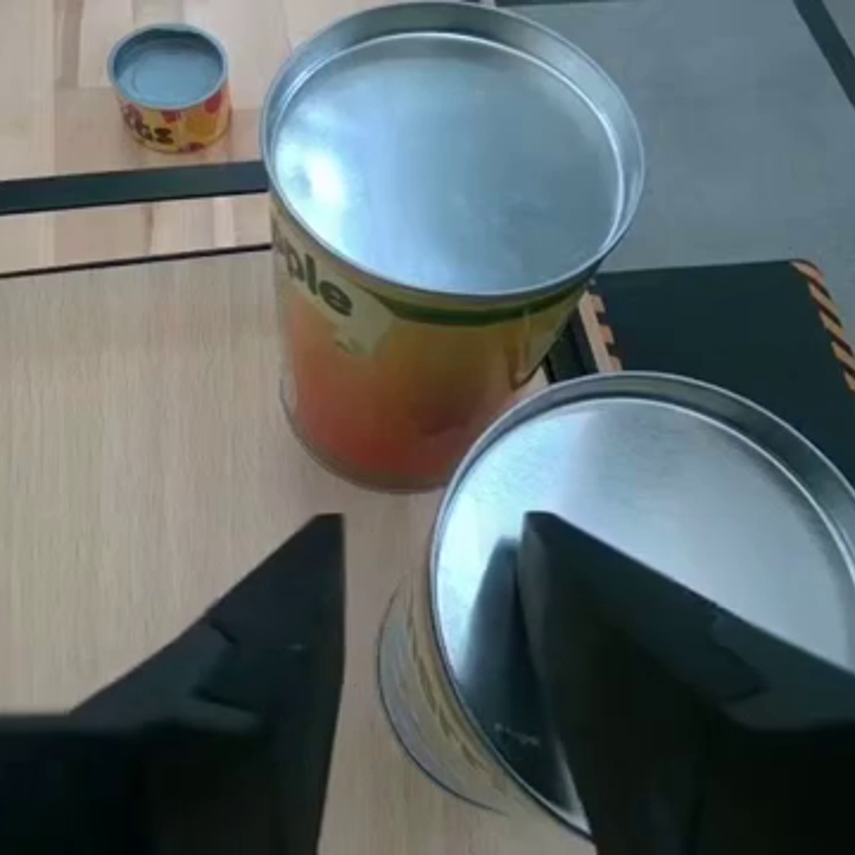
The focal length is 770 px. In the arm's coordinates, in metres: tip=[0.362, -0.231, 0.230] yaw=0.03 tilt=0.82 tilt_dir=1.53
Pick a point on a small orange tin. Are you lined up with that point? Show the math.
Small orange tin: pixel (167, 62)
Where the gripper would land if lowered straight down: (351, 721)
Gap right in the picture ≈ -0.111 m
Gap up in the picture ≈ 0.343 m
Picture right, in the arm's axes = (cos(yaw), sin(yaw)) = (cos(0.03), sin(0.03)) = (1.000, 0.030)
Picture up, in the arm's axes = (-sin(yaw), cos(yaw)) = (-0.030, 1.000)
Move = gap right · picture right + gap up · picture up = -0.111 · (1.000, 0.030) + 0.343 · (-0.030, 1.000) = (-0.121, 0.340) m
New position = tip + move = (0.362, -0.231) + (-0.121, 0.340) = (0.241, 0.109) m
Length of the move = √((-0.121)² + 0.340²) = 0.361 m
Lined up (within 0.02 m)? 0.361 ≥ 0.02, so no
